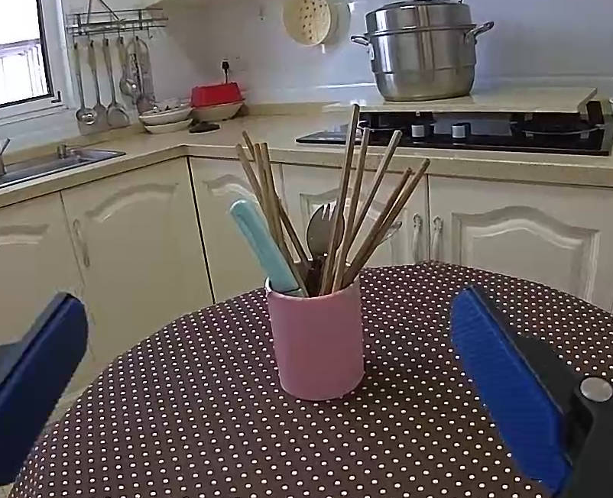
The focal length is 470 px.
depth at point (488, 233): 84.0 cm.
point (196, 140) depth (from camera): 143.4 cm.
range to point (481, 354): 10.1 cm.
